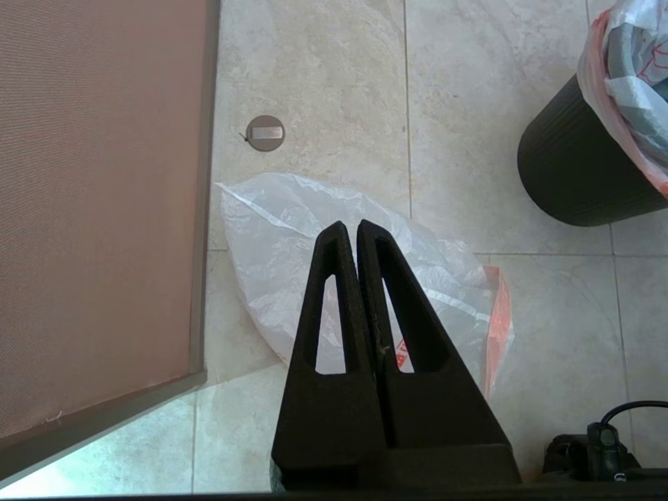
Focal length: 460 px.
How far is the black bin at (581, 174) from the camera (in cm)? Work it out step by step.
True size ≈ 18.2 cm
Endpoints: (536, 116), (617, 220)
Size in pixels = sqrt((617 - 536)^2 + (220 - 116)^2) = 132 px
Distance = focal length * true size / size in pixels = 460 * 18.2 / 132 = 63.4 cm
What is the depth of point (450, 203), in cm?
69.4
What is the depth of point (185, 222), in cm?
56.6
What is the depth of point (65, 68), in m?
0.313
